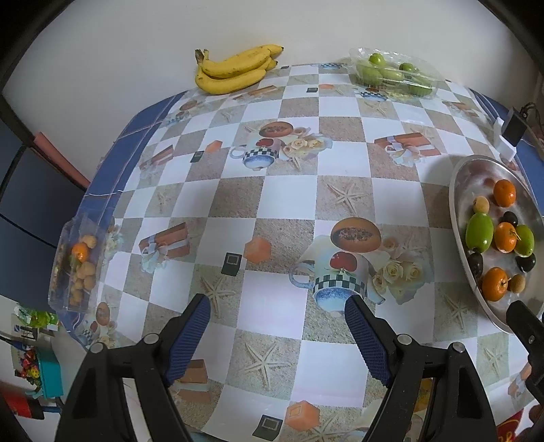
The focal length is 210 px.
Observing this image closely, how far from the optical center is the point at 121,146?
17.77 inches

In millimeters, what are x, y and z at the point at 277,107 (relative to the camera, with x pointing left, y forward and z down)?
(-3, 315, -233)

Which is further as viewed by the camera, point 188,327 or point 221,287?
point 221,287

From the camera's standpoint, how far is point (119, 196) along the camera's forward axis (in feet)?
1.121

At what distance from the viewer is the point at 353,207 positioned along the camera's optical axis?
0.219 metres

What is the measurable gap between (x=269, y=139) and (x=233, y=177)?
8.2 centimetres

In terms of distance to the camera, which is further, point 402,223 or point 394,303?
point 402,223

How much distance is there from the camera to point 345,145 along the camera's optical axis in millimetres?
252

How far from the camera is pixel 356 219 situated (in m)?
0.213

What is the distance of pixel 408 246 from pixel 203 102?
506 mm

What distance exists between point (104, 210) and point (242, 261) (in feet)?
1.228

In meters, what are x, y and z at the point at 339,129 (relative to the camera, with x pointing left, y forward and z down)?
(-0.094, 0.266, -0.162)

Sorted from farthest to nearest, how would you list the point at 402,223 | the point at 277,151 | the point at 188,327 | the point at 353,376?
the point at 277,151 → the point at 402,223 → the point at 353,376 → the point at 188,327

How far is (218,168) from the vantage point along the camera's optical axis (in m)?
0.289

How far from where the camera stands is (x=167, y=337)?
7.2cm

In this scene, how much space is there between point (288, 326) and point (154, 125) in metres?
0.558

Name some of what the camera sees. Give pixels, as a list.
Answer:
- clear plastic box (79,264)

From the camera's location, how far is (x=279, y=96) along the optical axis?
329 mm
